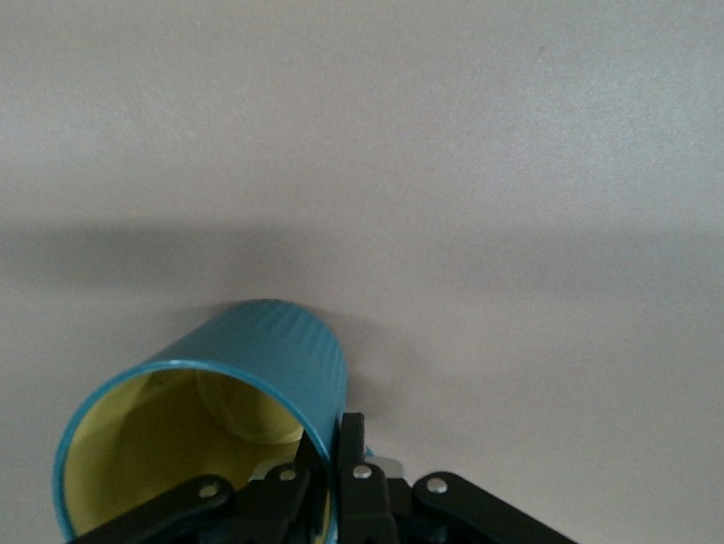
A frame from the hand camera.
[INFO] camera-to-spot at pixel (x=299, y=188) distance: 193 millimetres
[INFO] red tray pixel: red tray not found
